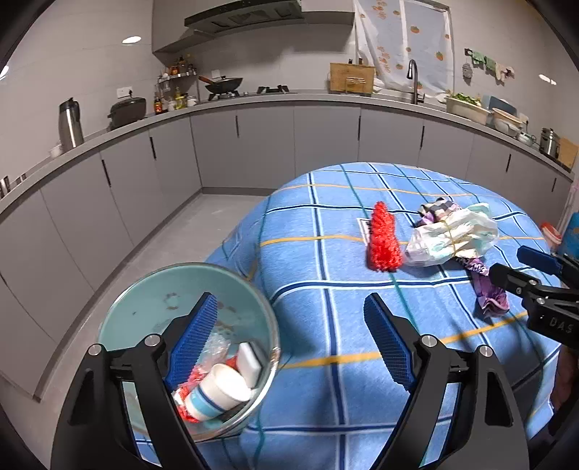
Between the trash bowl at x=174, y=289 and point x=183, y=228, what's the distance?
a. 1.301 m
b. 0.281 m
c. 0.604 m
d. 0.131 m
=> a
Using depth, how far is point x=309, y=179 from point x=244, y=193?
a. 3.026 m
b. 6.527 m
c. 0.650 m
d. 1.403 m
=> d
In this picture, how far from the camera is the trash bowl at x=174, y=289?
a. 0.111 m
b. 0.284 m
c. 0.178 m
d. 0.069 m
=> b
